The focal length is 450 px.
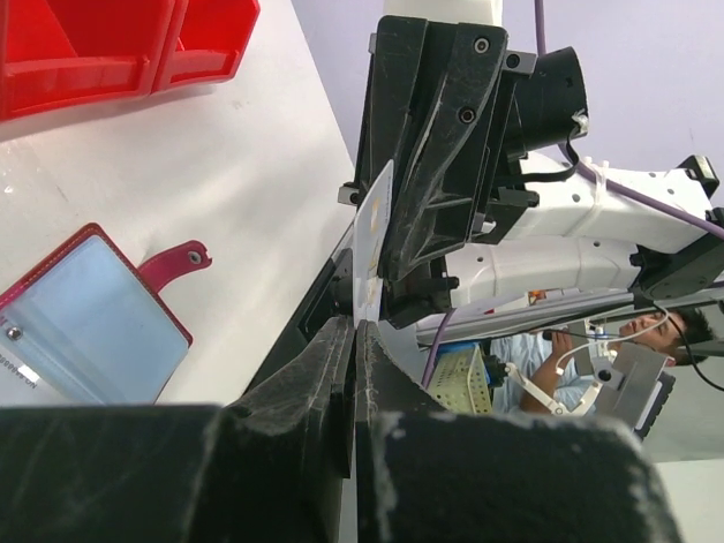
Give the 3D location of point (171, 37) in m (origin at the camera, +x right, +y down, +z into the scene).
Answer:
(-0.119, -0.146, 0.282)

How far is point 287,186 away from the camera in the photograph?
0.517 meters

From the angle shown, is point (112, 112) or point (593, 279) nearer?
point (112, 112)

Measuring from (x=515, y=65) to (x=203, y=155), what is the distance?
0.272 m

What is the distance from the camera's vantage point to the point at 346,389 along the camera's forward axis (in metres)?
0.089

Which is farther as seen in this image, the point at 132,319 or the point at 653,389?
the point at 653,389

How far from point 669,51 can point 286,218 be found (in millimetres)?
574

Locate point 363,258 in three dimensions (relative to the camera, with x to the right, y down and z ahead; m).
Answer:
(0.001, -0.004, 0.161)

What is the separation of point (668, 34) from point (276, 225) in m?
0.588

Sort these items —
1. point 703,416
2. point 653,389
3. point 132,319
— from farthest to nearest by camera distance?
point 703,416
point 653,389
point 132,319

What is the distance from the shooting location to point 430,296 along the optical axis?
47.0 cm

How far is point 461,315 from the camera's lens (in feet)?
2.858

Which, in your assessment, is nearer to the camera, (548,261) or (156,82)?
(156,82)

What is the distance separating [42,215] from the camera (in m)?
0.245

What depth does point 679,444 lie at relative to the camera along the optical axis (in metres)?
2.496

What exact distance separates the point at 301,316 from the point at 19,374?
285 millimetres

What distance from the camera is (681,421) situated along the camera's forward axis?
8.307 feet

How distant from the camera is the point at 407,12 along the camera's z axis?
21.7cm

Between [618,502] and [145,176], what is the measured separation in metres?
0.348

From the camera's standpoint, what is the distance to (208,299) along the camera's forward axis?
1.158ft

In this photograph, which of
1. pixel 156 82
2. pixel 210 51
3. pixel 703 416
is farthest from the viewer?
pixel 703 416

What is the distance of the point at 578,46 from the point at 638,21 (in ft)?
0.249

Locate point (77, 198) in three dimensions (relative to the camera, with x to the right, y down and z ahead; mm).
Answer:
(-168, -43, 267)
